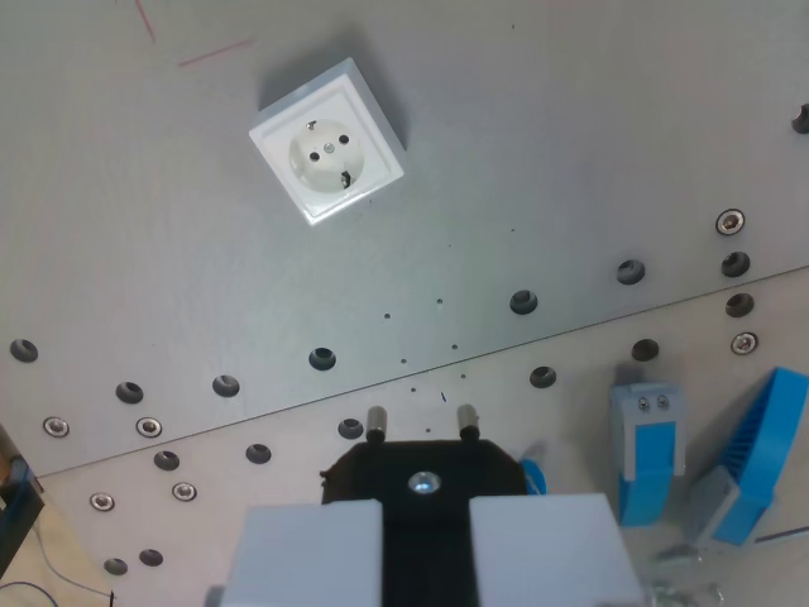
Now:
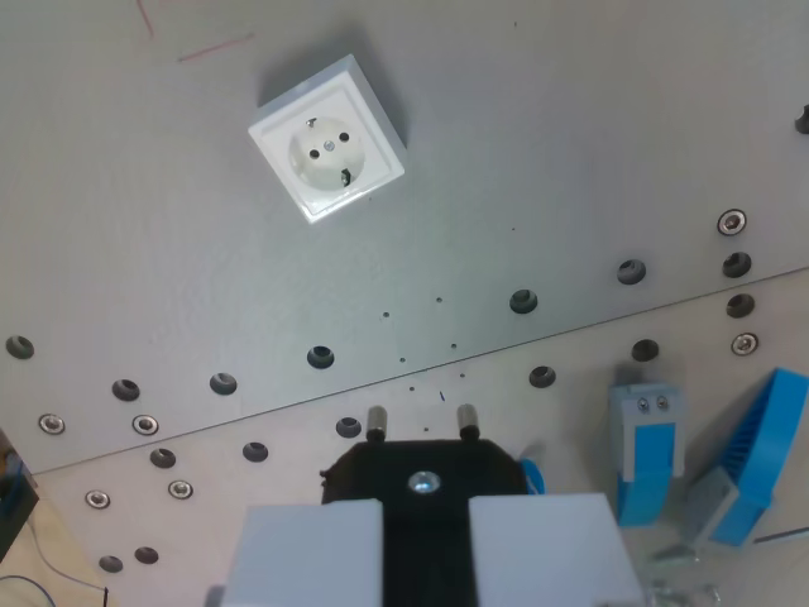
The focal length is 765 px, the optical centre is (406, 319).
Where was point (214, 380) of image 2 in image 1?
[216, 382]
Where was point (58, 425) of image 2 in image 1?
[62, 428]
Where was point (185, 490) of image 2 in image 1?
[188, 492]
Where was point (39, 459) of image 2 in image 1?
[44, 462]
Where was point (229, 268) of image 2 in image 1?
[231, 271]
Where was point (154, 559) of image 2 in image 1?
[159, 561]
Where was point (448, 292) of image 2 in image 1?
[448, 294]
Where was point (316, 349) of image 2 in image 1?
[318, 351]
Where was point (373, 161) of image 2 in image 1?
[373, 163]
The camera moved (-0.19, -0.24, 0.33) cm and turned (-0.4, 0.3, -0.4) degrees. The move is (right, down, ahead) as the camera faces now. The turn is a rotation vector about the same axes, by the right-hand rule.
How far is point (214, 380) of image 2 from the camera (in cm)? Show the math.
Same point in image 1: (216, 382)
Lens distortion: small
With the camera's turn undone = (216, 382) rotated by (0.4, -0.3, 0.4) degrees = (211, 375)
Parallax in y = 375 − 380 = -5 px, too small to triangulate
Depth ≈ 51.9 cm
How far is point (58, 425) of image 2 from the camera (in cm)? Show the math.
Same point in image 1: (62, 428)
Lens distortion: small
With the camera's turn undone = (62, 428) rotated by (0.4, -0.3, 0.4) degrees = (57, 420)
Parallax in y = 420 − 425 = -5 px, too small to triangulate
Depth ≈ 53.3 cm
